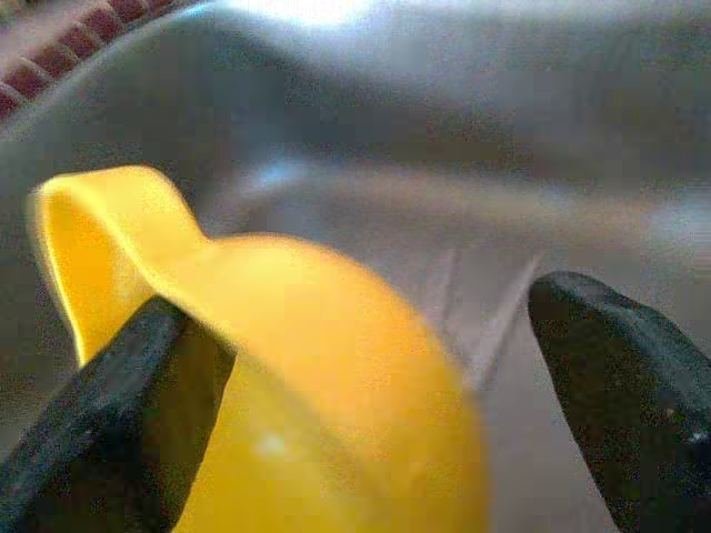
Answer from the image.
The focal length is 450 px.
measured depth of point (549, 30): 18.7 cm
measured depth of point (496, 22): 19.4 cm
measured depth of point (669, 335): 6.8 cm
measured depth of point (456, 189): 28.4 cm
measured depth of point (573, 56): 19.0 cm
